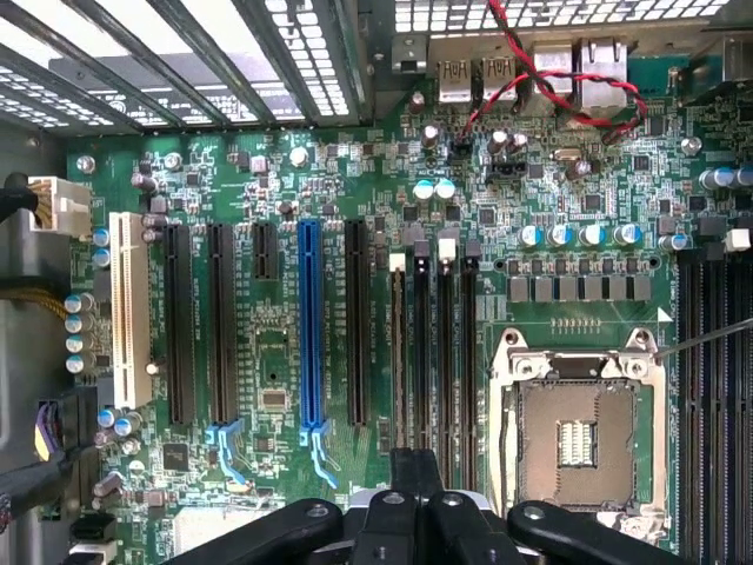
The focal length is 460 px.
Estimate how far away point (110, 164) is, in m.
0.214
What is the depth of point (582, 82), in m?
0.172
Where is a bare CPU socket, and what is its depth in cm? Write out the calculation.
Position in the image: (577, 436)
Opposite edges: (520, 443), (632, 445)
Size in the image = √((632 − 520)² + (445 − 443)²) = 112 px
Actual size ≈ 4.8 cm
Distance = focal length × actual size ÷ size in the image = 460 × 4.8 ÷ 112 = 19.7 cm
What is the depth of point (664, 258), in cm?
20.1
